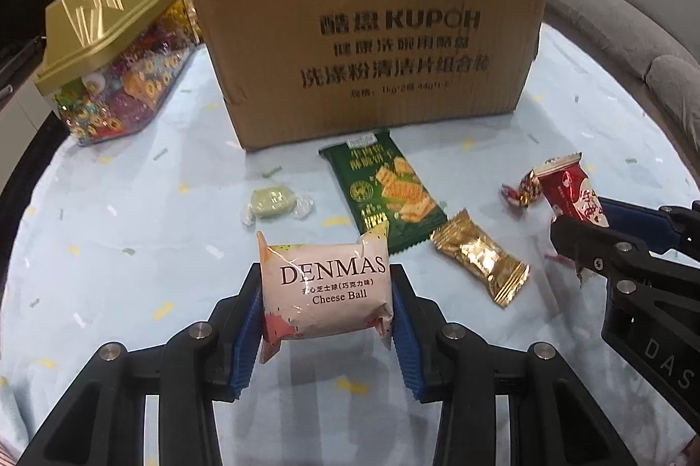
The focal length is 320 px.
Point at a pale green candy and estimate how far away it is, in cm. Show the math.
Pixel: (274, 200)
Opposite edges: (250, 205), (295, 196)
Apparent span = √((295 − 250)² + (205 − 196)²) = 46 px
True span ≈ 2.9 cm
Distance = focal length × true span / apparent span = 320 × 2.9 / 46 = 20.2 cm
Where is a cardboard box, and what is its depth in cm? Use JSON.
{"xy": [334, 27], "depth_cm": 16.2}
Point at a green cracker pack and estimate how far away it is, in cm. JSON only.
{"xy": [382, 189], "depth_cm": 18.6}
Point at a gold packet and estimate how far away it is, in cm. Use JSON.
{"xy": [459, 237], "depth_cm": 16.4}
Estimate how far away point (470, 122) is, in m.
0.230
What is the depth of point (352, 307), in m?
0.095
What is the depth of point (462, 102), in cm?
21.8
